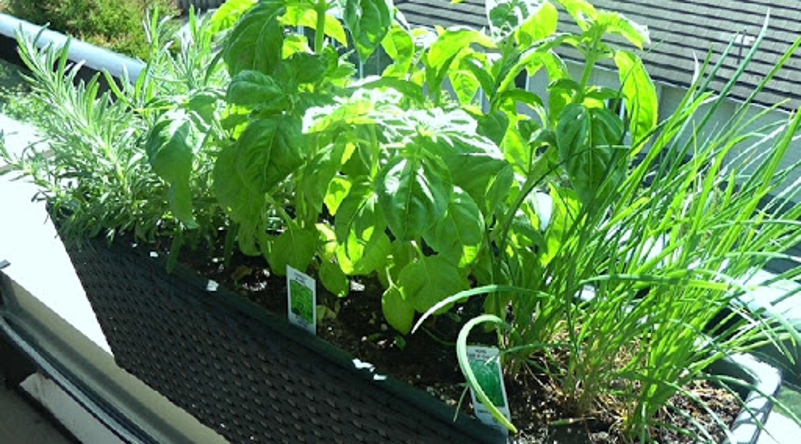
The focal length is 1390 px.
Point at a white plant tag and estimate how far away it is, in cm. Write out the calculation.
Location: (488, 383)
Edge pixels: (482, 347), (499, 430)
Apparent size = √((499 - 482)² + (430 - 347)²) = 85 px
True size ≈ 7.0 cm
Depth = focal length · true size / apparent size = 1390 · 7.0 / 85 = 114.5 cm
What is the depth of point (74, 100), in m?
1.407
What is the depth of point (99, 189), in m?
1.439
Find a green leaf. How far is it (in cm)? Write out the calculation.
Location: (174, 160)
Edge pixels: (168, 113), (186, 225)
Apparent size = √((186 - 168)² + (225 - 113)²) = 113 px
True size ≈ 10.0 cm
Depth = focal length · true size / apparent size = 1390 · 10.0 / 113 = 123.0 cm
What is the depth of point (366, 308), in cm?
133.9
